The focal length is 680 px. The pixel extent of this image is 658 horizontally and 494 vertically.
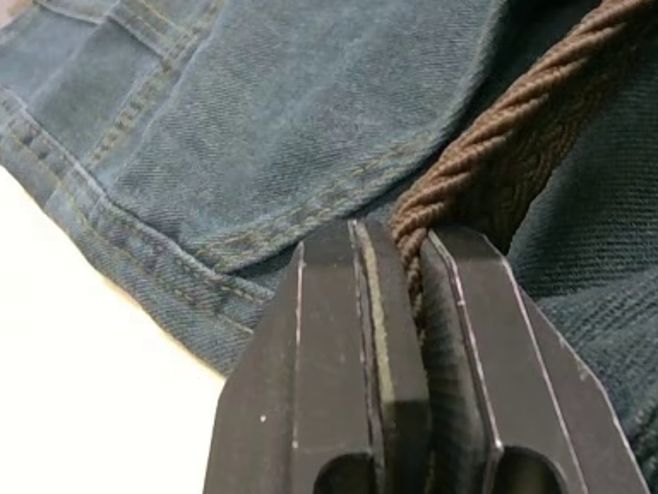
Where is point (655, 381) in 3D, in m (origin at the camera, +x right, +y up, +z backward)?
(0.037, -0.015, -0.073)

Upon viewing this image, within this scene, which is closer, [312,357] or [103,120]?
[312,357]

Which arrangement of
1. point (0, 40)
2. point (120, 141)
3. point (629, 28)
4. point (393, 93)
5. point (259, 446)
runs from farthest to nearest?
1. point (0, 40)
2. point (120, 141)
3. point (393, 93)
4. point (629, 28)
5. point (259, 446)

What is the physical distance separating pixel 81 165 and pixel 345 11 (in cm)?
12.8

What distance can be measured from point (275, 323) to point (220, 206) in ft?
0.413

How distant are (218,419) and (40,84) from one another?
308 mm

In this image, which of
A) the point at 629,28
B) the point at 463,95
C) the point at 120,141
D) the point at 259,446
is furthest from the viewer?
the point at 120,141

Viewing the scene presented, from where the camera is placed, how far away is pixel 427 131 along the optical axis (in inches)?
5.79

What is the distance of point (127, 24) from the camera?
0.974 feet

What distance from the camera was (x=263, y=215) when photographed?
0.176 metres

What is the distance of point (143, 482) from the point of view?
177mm

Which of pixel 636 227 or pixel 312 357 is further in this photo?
pixel 636 227

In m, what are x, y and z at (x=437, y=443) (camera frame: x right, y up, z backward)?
(0.011, -0.020, -0.067)

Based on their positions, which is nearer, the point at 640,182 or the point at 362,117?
the point at 640,182

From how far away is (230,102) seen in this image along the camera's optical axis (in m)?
0.213

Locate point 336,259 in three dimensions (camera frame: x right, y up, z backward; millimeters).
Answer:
(1, -1, -75)

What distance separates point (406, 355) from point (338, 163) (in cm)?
10.4

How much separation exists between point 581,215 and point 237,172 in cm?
10.9

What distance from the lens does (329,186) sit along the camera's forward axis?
6.41 inches

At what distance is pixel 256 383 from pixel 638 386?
0.148 feet

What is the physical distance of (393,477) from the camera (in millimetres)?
63

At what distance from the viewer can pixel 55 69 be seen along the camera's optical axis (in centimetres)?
32.1

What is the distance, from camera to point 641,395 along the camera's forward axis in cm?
7.4
